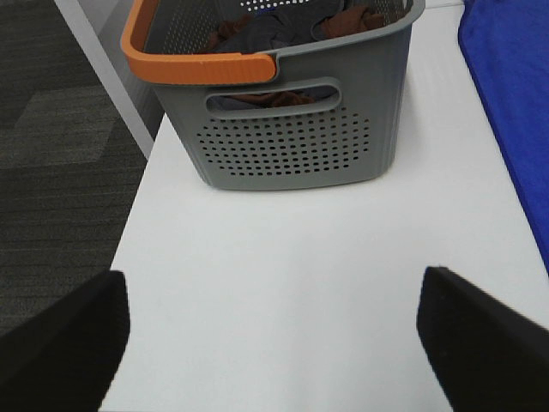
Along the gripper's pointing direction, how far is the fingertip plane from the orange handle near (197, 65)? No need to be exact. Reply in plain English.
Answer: The orange handle near (197, 65): 24 cm.
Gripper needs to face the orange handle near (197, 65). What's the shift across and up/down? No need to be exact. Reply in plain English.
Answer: 6 cm left and 4 cm up should do it.
